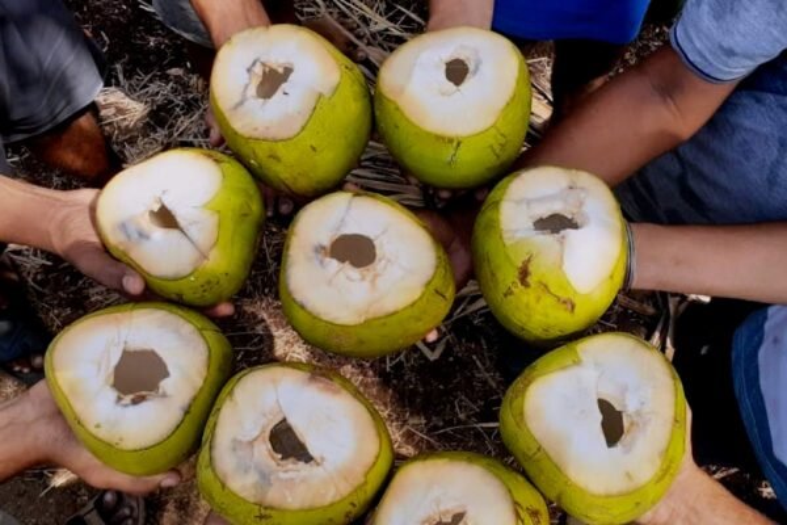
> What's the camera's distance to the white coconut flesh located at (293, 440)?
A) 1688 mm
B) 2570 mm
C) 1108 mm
C)
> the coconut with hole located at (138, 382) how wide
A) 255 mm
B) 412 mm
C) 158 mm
C)
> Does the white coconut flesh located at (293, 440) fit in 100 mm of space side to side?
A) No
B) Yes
A)
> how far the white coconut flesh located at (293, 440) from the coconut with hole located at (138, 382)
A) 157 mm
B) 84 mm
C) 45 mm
A)
